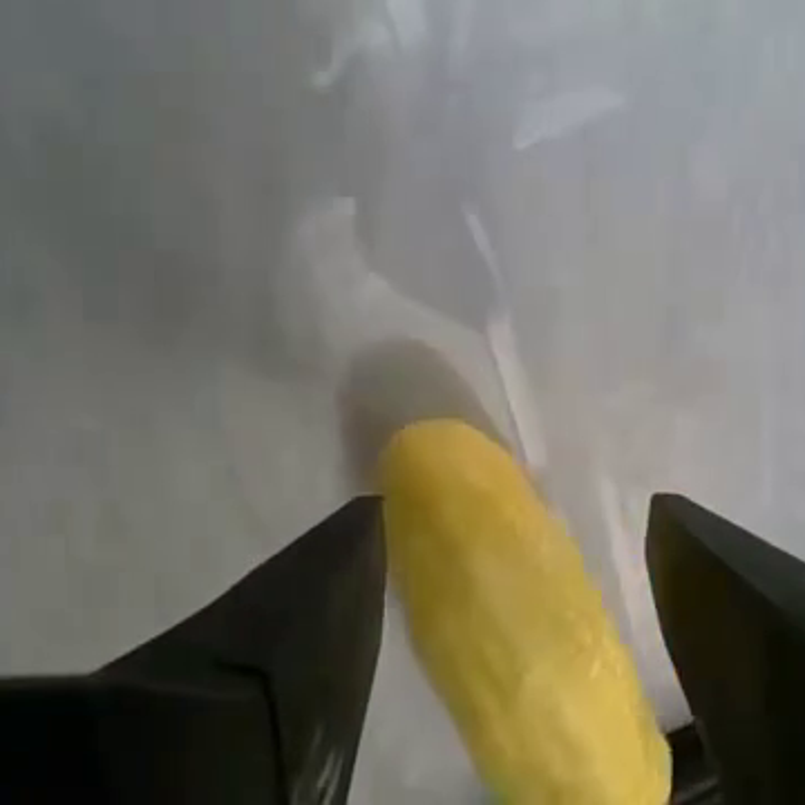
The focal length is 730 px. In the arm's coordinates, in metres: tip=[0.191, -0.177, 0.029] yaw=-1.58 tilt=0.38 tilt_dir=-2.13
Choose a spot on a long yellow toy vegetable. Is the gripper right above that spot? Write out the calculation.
Long yellow toy vegetable: pixel (513, 602)
Going straight down, the gripper lands at: (477, 464)
Error right in the picture ≈ 0.000 m
Error up in the picture ≈ -0.015 m
Picture right, in the arm's axes = (cos(yaw), sin(yaw)) = (cos(-1.58), sin(-1.58)) = (-0.009, -1.000)
Picture up, in the arm's axes = (-sin(yaw), cos(yaw)) = (1.000, -0.009)
Move = error right * picture right + error up * picture up = 0.000 * (-0.009, -1.000) + (-0.015) * (1.000, -0.009) = (-0.015, 0.000) m
New position = tip + move = (0.191, -0.177) + (-0.015, 0.000) = (0.176, -0.177) m
Length of the move = sqrt((-0.015)^2 + 0.000^2) = 0.015 m
Lined up (within 0.02 m)? 0.015 < 0.02, so yes
